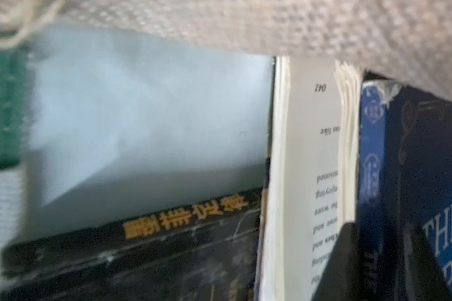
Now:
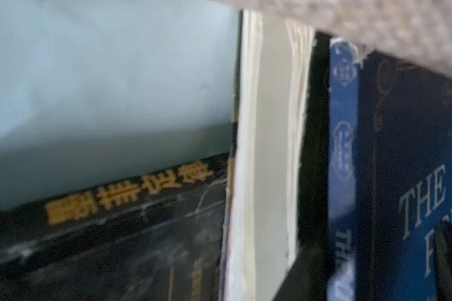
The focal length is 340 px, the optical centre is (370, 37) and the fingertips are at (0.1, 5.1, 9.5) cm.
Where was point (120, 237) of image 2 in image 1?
[175, 253]
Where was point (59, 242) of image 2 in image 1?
[133, 253]
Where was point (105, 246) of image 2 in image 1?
[164, 259]
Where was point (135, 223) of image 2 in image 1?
[187, 242]
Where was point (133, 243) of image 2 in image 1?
[184, 259]
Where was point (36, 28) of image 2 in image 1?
[127, 93]
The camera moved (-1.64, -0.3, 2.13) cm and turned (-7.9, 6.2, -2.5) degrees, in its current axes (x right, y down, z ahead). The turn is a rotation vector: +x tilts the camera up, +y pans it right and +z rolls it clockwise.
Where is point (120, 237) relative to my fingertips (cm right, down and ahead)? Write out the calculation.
In image 1: (175, 253)
Lens distortion: small, but non-square pixels can throw off triangulation
Depth by eye ≈ 9.9 cm
Right of the camera ≈ -7.3 cm
Down from the camera ≈ 5.5 cm
From the fingertips = (right, down, depth) - fingertips = (-7.3, 5.5, 9.9) - (0.1, 5.1, 9.5) = (-7.4, 0.4, 0.4) cm
Between the fingers? no
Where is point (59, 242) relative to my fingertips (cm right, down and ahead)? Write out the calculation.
In image 1: (133, 253)
Lens distortion: small
Corrected for the turn = (133, 253) rotated by (7.9, -6.2, 2.5) degrees = (86, 196)
Disparity in y = 196 - 242 = -46 px
Pixels from centre = 196 - 37 = 159 px
Depth = (focal length × move down - pixels from centre × move ahead) / disparity = (340 × (-0.3) - 159 × 2.13) / (-46) = (-102 - 338.67) / (-46) = -440.67 / (-46) = 9.6 cm
Right of the camera ≈ -8.8 cm
Down from the camera ≈ 5.4 cm
From the fingertips = (right, down, depth) - fingertips = (-8.8, 5.4, 9.6) - (0.1, 5.1, 9.5) = (-8.9, 0.3, 0.1) cm
Between the fingers? no
